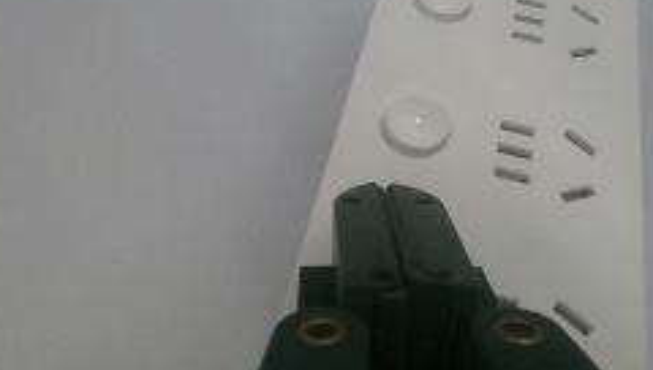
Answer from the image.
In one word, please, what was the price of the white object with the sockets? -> Unknown
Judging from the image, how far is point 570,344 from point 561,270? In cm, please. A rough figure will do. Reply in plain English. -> Straight-line distance, point 570,344 to point 561,270: 5 cm.
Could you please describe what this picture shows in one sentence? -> A dark gripper with closed jaws is held over a white power strip with round buttons and slotted sockets, lying on a plain greyish surface.
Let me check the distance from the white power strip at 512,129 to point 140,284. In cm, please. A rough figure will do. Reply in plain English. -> The Euclidean distance from the white power strip at 512,129 to point 140,284 measures 10 cm.
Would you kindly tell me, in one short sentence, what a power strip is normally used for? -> It is used to plug several electrical devices into one supply.
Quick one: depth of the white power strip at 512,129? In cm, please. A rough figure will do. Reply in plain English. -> The picture puts the white power strip at 512,129 at a depth of 14 cm.
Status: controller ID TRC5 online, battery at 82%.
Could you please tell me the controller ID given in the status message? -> It is TRC5.
